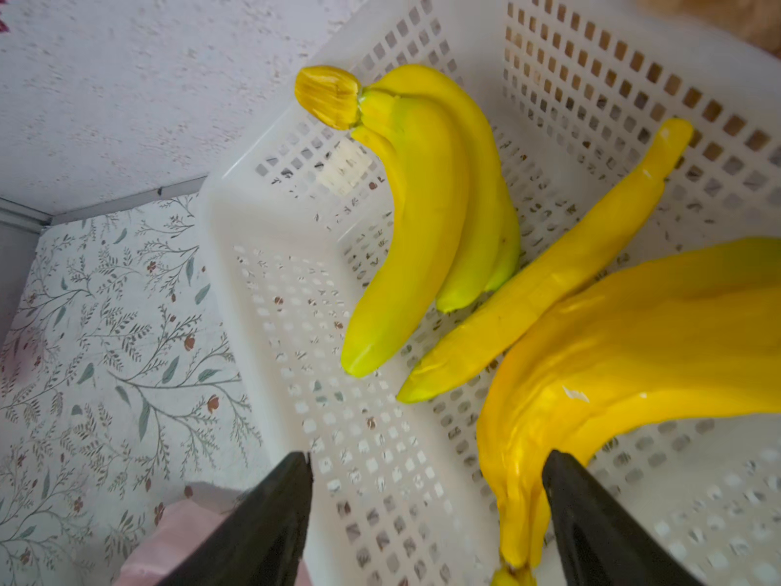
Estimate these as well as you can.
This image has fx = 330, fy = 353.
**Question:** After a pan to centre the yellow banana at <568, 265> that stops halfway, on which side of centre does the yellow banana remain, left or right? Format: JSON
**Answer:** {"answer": "right"}

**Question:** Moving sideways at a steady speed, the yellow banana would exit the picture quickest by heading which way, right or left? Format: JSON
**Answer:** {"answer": "right"}

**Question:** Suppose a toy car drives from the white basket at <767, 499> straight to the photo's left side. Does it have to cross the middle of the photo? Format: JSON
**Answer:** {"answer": "yes"}

